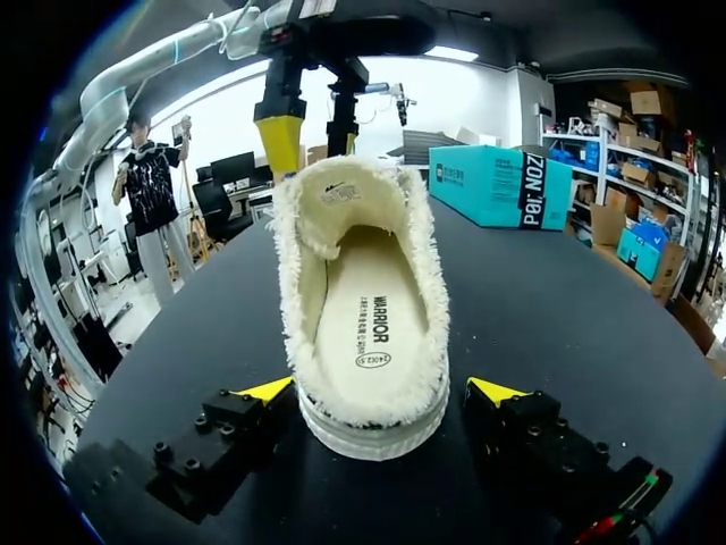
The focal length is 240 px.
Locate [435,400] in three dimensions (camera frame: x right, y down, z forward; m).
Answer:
(0.022, 0.042, 0.084)

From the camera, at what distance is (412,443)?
8.9cm

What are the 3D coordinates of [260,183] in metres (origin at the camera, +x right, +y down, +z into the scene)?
(-1.489, -1.341, 2.516)

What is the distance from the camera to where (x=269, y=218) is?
1.736ft

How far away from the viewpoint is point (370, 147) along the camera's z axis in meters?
2.526

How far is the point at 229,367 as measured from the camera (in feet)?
0.456

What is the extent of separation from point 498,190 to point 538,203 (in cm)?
9.8

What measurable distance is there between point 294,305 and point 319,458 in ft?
0.244

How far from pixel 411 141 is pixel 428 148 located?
0.750ft

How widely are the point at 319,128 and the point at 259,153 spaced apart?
0.820m

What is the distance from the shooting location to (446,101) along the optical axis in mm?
2300

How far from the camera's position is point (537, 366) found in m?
0.128

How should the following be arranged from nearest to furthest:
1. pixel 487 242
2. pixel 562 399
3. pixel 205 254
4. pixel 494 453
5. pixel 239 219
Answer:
pixel 494 453, pixel 562 399, pixel 487 242, pixel 239 219, pixel 205 254

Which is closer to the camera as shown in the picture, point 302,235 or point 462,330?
point 302,235

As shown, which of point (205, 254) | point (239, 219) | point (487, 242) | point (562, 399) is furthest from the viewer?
point (205, 254)

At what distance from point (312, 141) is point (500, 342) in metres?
3.015

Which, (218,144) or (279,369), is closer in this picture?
(279,369)

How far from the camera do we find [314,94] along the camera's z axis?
2.093 metres

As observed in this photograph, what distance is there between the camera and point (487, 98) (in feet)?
7.265

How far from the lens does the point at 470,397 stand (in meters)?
0.104

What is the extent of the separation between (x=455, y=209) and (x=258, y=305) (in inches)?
17.49

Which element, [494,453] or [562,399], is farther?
[562,399]

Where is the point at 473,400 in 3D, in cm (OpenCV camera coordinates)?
(4.5, 5.2, 9.9)
